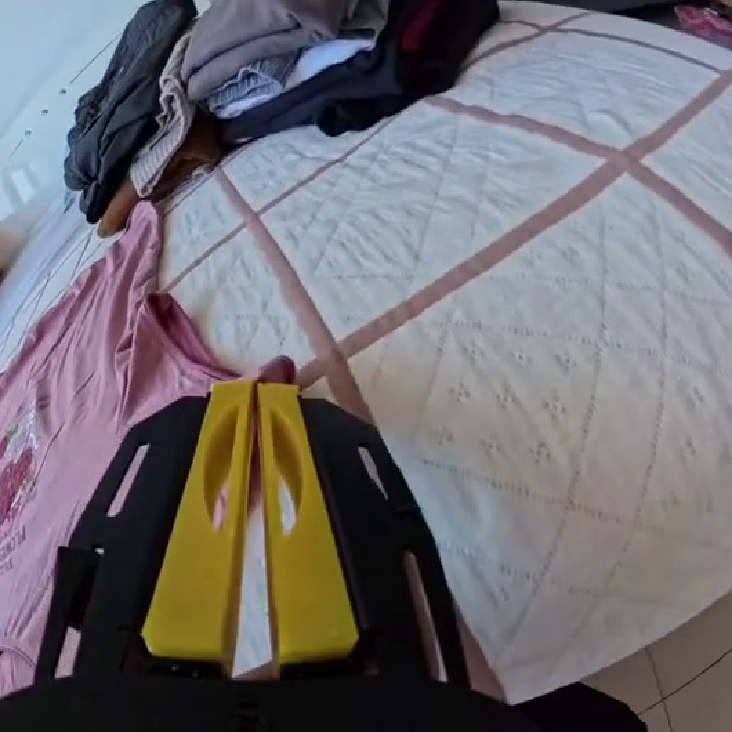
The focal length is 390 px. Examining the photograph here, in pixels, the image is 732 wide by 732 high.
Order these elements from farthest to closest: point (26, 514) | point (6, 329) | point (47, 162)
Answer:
point (47, 162), point (6, 329), point (26, 514)

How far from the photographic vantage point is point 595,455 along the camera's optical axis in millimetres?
132

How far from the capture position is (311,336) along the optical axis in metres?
0.214

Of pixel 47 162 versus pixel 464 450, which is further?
pixel 47 162

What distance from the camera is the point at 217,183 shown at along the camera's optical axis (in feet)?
1.433

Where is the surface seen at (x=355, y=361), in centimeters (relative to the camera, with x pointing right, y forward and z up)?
(-0.5, 19.4, 0.2)

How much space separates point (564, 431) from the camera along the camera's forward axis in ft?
0.460

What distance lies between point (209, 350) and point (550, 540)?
22.6 centimetres

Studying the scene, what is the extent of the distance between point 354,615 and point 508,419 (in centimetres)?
11.0

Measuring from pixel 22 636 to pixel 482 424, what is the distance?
1.266 ft

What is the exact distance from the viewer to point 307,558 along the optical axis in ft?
0.222

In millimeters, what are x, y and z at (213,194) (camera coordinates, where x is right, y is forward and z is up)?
(-167, 419, 210)

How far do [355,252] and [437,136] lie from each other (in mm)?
129

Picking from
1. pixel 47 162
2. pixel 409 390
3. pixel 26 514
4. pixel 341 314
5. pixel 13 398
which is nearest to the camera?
pixel 409 390

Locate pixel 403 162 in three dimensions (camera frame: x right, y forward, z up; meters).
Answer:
(0.034, 0.272, 0.148)

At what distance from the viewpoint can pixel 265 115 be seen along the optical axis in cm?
40.9

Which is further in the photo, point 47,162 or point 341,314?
point 47,162

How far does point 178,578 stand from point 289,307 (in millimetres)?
194

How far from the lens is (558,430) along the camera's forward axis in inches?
5.55

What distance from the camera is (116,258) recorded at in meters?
0.468

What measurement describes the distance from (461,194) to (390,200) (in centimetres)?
4.9

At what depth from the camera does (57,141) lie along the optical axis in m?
1.441
